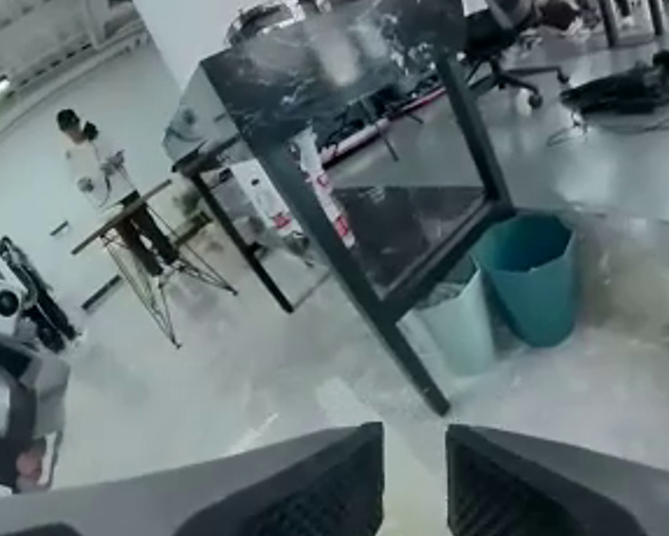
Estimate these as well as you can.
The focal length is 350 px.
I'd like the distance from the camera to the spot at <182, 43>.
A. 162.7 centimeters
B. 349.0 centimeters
A. 162.7 centimeters
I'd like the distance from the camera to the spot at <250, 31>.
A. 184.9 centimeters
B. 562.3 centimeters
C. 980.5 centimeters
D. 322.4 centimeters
A. 184.9 centimeters
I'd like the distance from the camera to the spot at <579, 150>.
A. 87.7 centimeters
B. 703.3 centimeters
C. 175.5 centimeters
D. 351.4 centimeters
A. 87.7 centimeters
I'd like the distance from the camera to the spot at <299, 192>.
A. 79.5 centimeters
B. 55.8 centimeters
B. 55.8 centimeters
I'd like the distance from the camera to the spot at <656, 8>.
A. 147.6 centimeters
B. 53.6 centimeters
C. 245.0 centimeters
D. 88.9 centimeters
A. 147.6 centimeters
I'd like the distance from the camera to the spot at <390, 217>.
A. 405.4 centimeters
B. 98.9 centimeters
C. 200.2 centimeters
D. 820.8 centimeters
B. 98.9 centimeters
